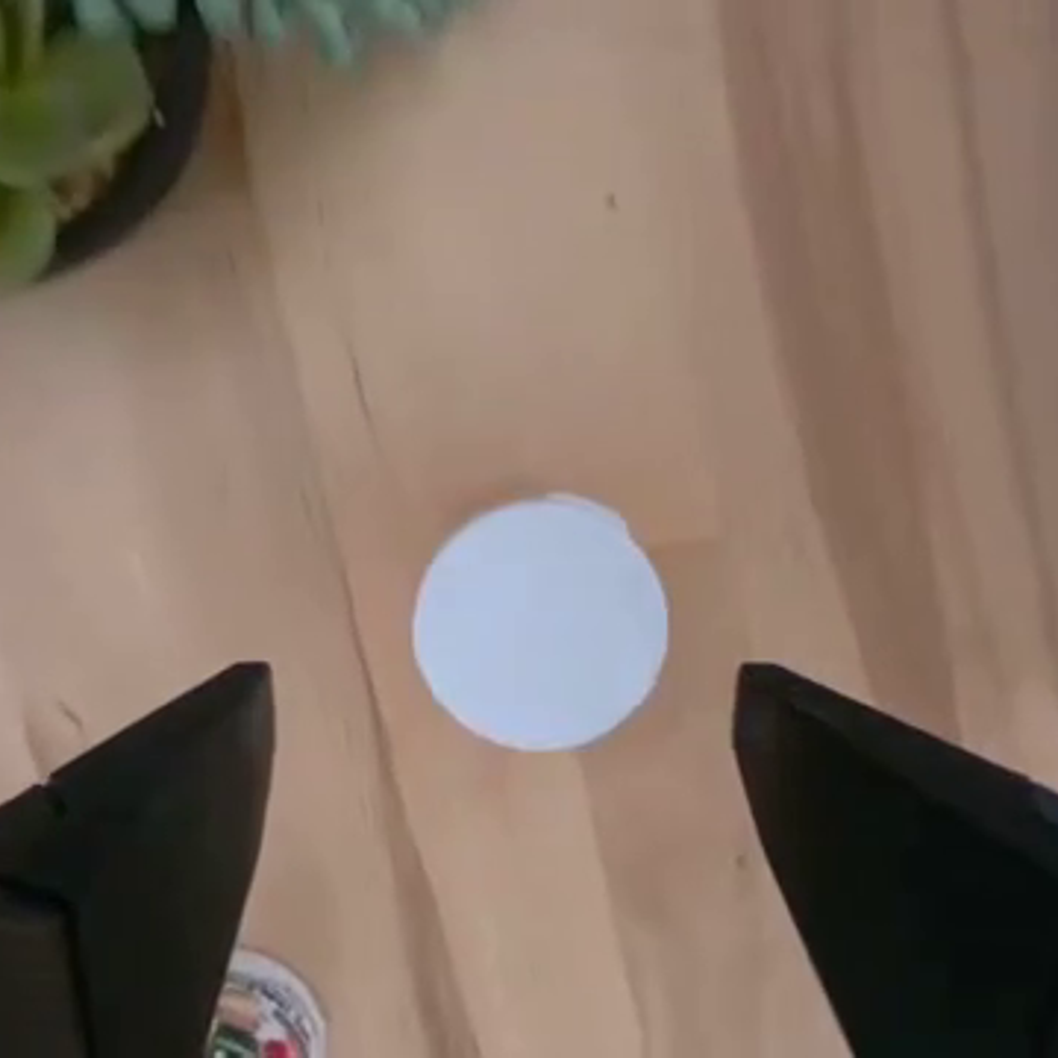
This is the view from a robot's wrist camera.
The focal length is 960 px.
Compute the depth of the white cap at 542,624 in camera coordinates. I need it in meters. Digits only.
0.168
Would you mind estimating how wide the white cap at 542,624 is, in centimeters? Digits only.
4.5
